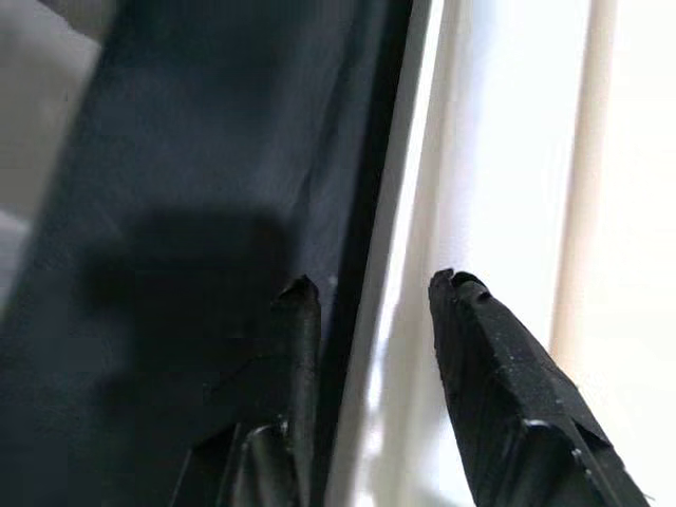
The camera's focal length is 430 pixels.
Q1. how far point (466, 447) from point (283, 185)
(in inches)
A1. 3.9 in

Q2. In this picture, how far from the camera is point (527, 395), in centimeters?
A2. 6.4 cm

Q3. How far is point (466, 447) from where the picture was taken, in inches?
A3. 3.0 in

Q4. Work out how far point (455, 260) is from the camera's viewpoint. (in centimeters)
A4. 12.4 cm

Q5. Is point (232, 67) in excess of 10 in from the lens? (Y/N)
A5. N

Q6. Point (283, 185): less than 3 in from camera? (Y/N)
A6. N

